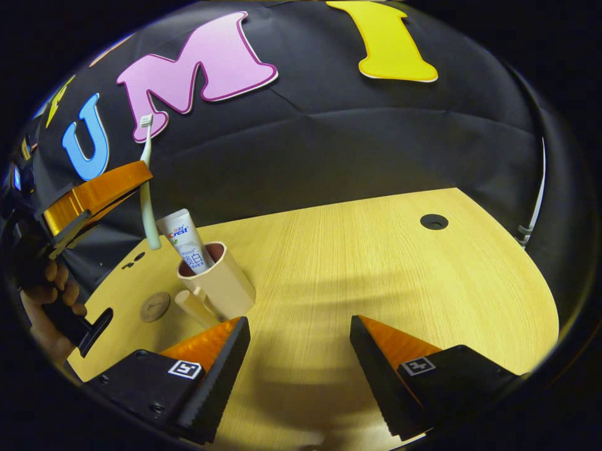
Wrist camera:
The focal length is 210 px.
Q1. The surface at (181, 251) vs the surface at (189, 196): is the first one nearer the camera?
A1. yes

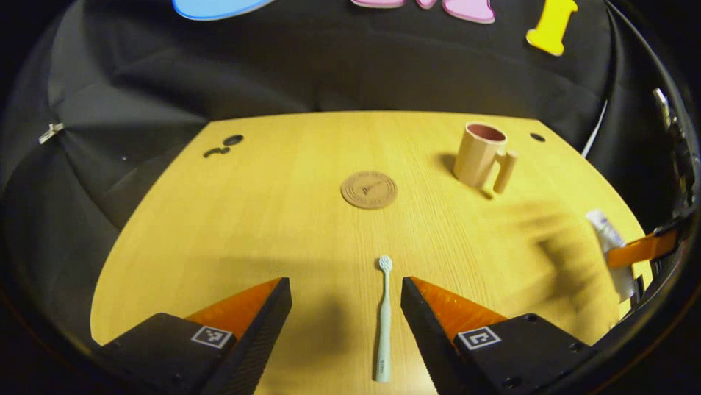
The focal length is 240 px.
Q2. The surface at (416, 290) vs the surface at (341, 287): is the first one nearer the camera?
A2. yes

